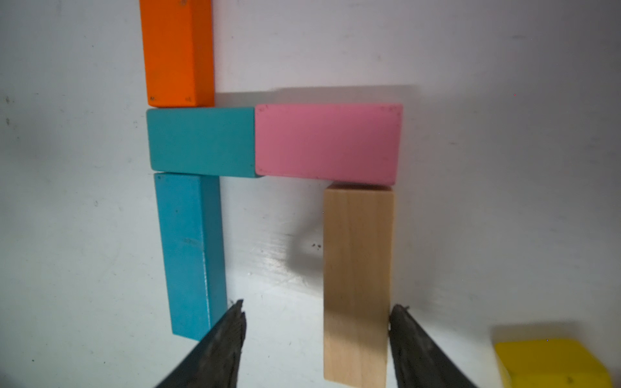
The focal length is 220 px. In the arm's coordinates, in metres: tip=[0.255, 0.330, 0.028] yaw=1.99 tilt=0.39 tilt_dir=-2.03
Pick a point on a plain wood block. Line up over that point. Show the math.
Plain wood block: pixel (357, 268)
Where the gripper would land: (323, 313)
Gap right in the image ≈ 0.014 m
Gap up in the image ≈ 0.022 m
Image right, in the arm's axes = (cos(yaw), sin(yaw)) = (cos(1.99), sin(1.99)) = (-0.407, 0.913)
Image up, in the arm's axes = (-sin(yaw), cos(yaw)) = (-0.913, -0.407)
Move = gap right * image right + gap up * image up = 0.014 * (-0.407, 0.913) + 0.022 * (-0.913, -0.407) = (-0.026, 0.004) m
Target = tip + move = (0.255, 0.330) + (-0.026, 0.004) = (0.229, 0.334) m
Length of the move = sqrt((-0.026)^2 + 0.004^2) = 0.026 m
Lined up before moving (within 0.02 m)? 0.026 >= 0.02, so no
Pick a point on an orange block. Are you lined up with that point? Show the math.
Orange block: pixel (178, 50)
Where the gripper would land: (323, 313)
Gap right in the image ≈ -0.068 m
Gap up in the image ≈ 0.108 m
Image right, in the arm's axes = (cos(yaw), sin(yaw)) = (cos(1.99), sin(1.99)) = (-0.407, 0.913)
Image up, in the arm's axes = (-sin(yaw), cos(yaw)) = (-0.913, -0.407)
Move = gap right * image right + gap up * image up = -0.068 * (-0.407, 0.913) + 0.108 * (-0.913, -0.407) = (-0.071, -0.106) m
Target = tip + move = (0.255, 0.330) + (-0.071, -0.106) = (0.184, 0.224) m
Length of the move = sqrt((-0.071)^2 + (-0.106)^2) = 0.128 m
Lined up (within 0.02 m)? 0.128 >= 0.02, so no
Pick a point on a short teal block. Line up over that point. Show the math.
Short teal block: pixel (202, 141)
Where the gripper would land: (323, 313)
Gap right in the image ≈ -0.058 m
Gap up in the image ≈ 0.071 m
Image right, in the arm's axes = (cos(yaw), sin(yaw)) = (cos(1.99), sin(1.99)) = (-0.407, 0.913)
Image up, in the arm's axes = (-sin(yaw), cos(yaw)) = (-0.913, -0.407)
Move = gap right * image right + gap up * image up = -0.058 * (-0.407, 0.913) + 0.071 * (-0.913, -0.407) = (-0.041, -0.082) m
Target = tip + move = (0.255, 0.330) + (-0.041, -0.082) = (0.214, 0.248) m
Length of the move = sqrt((-0.041)^2 + (-0.082)^2) = 0.092 m
Lined up before moving (within 0.02 m)? 0.092 >= 0.02, so no
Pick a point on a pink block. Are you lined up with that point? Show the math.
Pink block: pixel (328, 143)
Where the gripper would land: (323, 313)
Gap right in the image ≈ 0.000 m
Gap up in the image ≈ 0.070 m
Image right, in the arm's axes = (cos(yaw), sin(yaw)) = (cos(1.99), sin(1.99)) = (-0.407, 0.913)
Image up, in the arm's axes = (-sin(yaw), cos(yaw)) = (-0.913, -0.407)
Move = gap right * image right + gap up * image up = 0.000 * (-0.407, 0.913) + 0.070 * (-0.913, -0.407) = (-0.064, -0.028) m
Target = tip + move = (0.255, 0.330) + (-0.064, -0.028) = (0.191, 0.302) m
Length of the move = sqrt((-0.064)^2 + (-0.028)^2) = 0.070 m
Lined up (within 0.02 m)? 0.070 >= 0.02, so no
